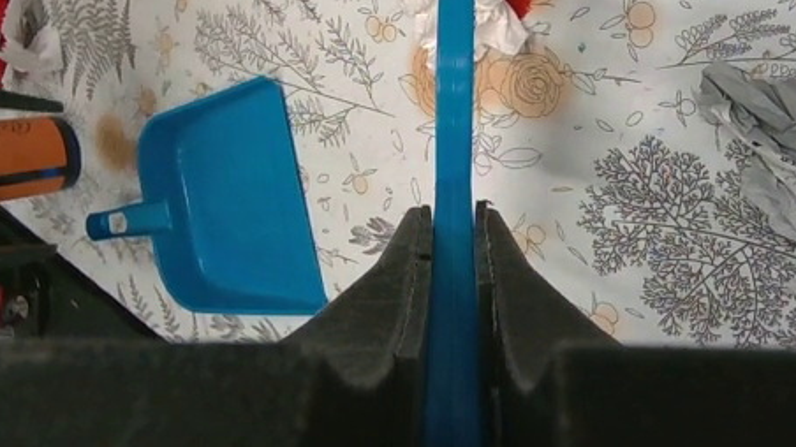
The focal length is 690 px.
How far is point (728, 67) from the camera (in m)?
0.215
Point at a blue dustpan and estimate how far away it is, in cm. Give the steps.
Location: (222, 210)
Endpoints: (173, 109), (216, 312)
Size in the image = √((216 − 173)² + (312 − 109)²) = 208 px
True size ≈ 11.9 cm
Depth = focal length × true size ÷ size in the image = 690 × 11.9 ÷ 208 = 39.5 cm
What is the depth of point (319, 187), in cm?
35.6
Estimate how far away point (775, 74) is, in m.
0.226
